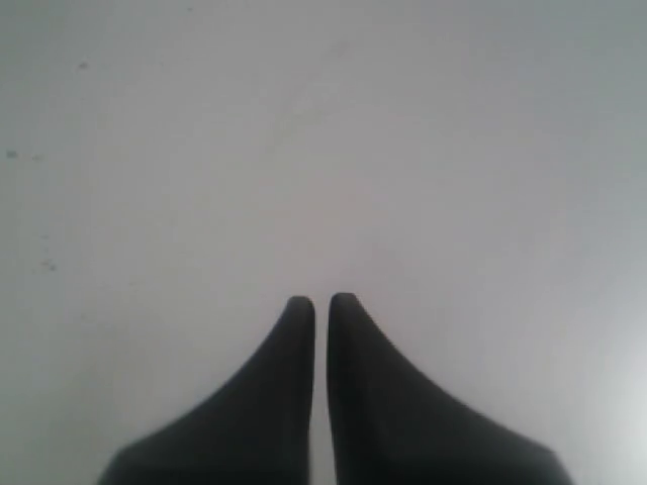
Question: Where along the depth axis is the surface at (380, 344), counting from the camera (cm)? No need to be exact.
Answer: 9 centimetres

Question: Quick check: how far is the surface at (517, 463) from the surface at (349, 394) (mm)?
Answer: 33 millimetres

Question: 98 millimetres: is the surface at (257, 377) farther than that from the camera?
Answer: no

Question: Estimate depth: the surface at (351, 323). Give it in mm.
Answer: 100 millimetres

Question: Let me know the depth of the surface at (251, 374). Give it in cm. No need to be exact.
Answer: 8 centimetres

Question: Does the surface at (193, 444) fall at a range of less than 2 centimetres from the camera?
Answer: no

